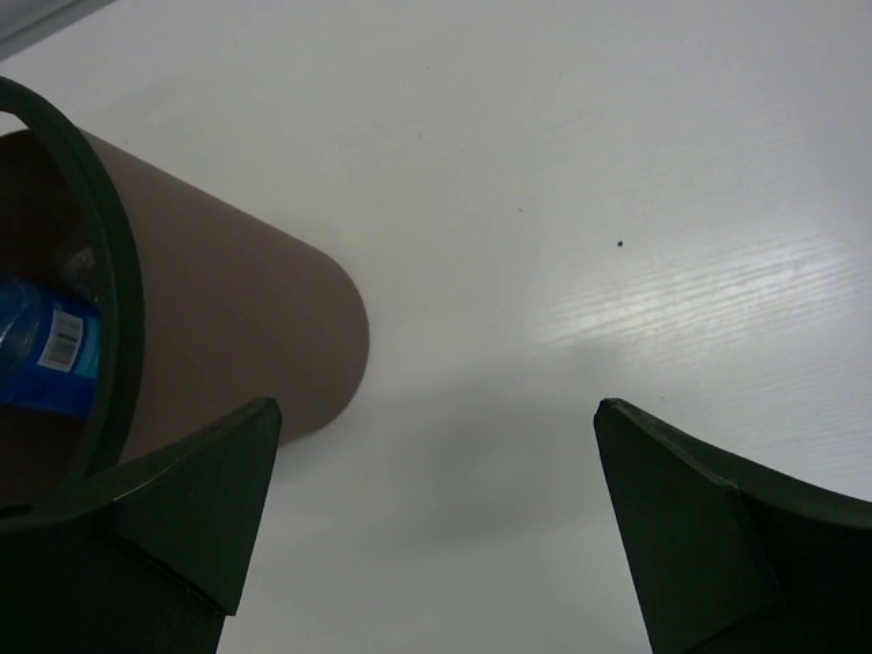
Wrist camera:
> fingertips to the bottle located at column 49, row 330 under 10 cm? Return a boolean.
false
